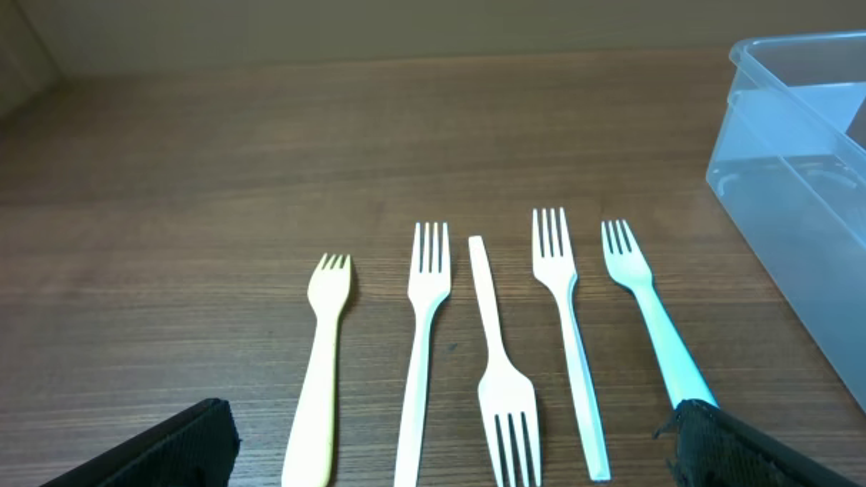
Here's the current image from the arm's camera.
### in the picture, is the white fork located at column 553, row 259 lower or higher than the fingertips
Higher.

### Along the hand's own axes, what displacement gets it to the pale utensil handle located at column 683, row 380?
Right: 115 mm / down: 87 mm / forward: 113 mm.

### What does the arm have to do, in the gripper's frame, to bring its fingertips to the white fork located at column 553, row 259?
Right: 63 mm / down: 62 mm / forward: 203 mm.

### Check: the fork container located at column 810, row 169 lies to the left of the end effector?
No.

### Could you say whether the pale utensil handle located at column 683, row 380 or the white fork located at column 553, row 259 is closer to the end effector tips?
The pale utensil handle.

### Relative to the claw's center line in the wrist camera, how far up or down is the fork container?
Up: 8 mm.

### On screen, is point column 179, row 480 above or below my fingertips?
Below.

